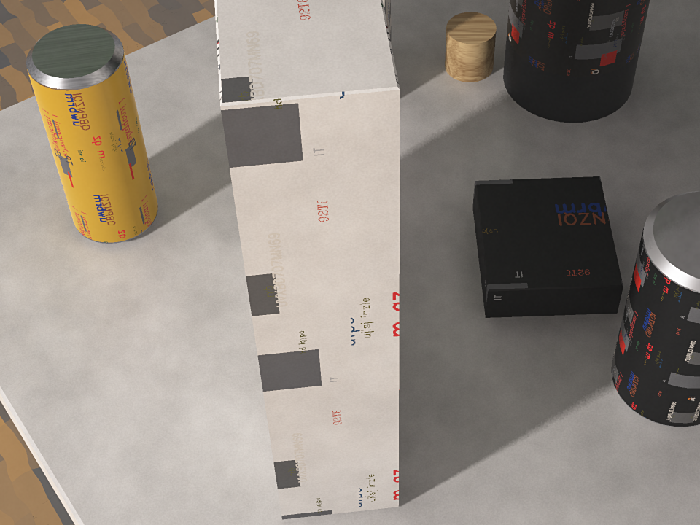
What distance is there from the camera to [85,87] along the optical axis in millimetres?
651

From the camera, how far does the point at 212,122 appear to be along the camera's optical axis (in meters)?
0.819

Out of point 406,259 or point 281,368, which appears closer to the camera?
point 281,368

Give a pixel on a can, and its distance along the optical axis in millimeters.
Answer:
[94, 131], 675 millimeters

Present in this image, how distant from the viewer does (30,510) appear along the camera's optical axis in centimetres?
147.2

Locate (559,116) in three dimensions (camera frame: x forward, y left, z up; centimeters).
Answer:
(80.5, -13.8, 9.6)

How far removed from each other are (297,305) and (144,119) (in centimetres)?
36.7

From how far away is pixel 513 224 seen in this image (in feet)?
2.354

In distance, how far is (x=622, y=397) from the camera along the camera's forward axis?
0.662 meters

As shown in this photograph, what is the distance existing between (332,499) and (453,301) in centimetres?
15.5

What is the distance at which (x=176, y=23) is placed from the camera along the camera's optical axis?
205.1cm

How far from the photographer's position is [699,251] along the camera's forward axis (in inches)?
22.67

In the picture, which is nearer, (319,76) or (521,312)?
(319,76)

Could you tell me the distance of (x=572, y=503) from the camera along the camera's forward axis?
629 mm

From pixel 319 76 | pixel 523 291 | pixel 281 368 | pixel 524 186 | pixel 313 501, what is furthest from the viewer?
pixel 524 186

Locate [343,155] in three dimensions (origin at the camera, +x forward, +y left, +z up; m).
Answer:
(0.430, 0.002, 0.038)

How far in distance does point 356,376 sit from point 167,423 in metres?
0.171

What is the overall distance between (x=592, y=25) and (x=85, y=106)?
1.013ft
